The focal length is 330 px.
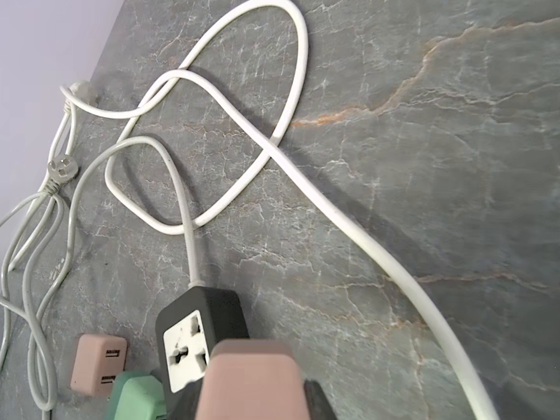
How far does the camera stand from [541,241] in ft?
0.467

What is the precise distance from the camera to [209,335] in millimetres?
182

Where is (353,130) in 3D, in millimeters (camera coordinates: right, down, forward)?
(43, -44, 203)

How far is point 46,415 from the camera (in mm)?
303

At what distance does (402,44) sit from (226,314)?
180mm

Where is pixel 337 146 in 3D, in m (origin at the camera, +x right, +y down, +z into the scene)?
(0.034, -0.036, 0.207)

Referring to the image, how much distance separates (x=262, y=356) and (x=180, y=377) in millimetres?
119

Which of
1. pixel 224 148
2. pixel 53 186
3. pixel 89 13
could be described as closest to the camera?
pixel 224 148

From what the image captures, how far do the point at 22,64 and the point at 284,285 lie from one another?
0.533 meters

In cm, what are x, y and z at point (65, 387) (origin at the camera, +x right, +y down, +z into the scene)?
(-21.2, 16.4, 30.6)

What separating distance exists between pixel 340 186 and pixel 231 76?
0.490 feet

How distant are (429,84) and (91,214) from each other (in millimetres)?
358

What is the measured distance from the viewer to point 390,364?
0.520 ft

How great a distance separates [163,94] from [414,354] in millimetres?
310

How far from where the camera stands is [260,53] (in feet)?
0.889

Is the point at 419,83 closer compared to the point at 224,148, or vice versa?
the point at 419,83

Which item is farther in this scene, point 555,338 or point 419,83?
point 419,83

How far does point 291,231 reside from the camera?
208 mm

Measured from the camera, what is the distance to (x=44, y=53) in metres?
0.479

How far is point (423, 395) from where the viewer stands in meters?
0.148

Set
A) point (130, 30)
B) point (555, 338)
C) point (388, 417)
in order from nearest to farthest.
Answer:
point (555, 338), point (388, 417), point (130, 30)

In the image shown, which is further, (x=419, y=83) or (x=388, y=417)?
(x=419, y=83)

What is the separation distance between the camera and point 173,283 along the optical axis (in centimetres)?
25.7
